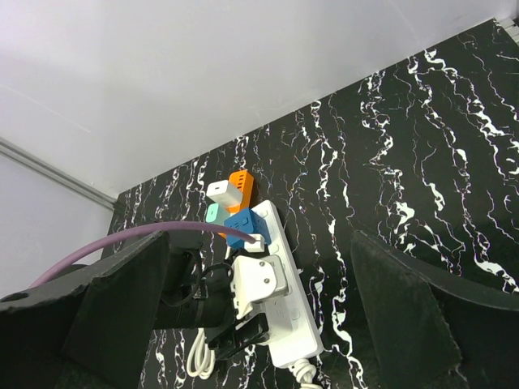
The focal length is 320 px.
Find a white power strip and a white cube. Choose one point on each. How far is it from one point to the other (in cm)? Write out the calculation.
White power strip: at (294, 344), depth: about 47.9 cm
White cube: at (222, 192), depth: about 65.1 cm
Difference across the image: about 26.8 cm
Depth difference = 65.1 - 47.9 = 17.2 cm
Distance = sqrt(difference across the image^2 + depth difference^2) = sqrt(26.8^2 + 17.2^2) = 31.8 cm
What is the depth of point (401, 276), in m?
0.094
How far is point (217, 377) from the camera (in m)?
0.553
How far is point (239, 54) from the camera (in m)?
0.664
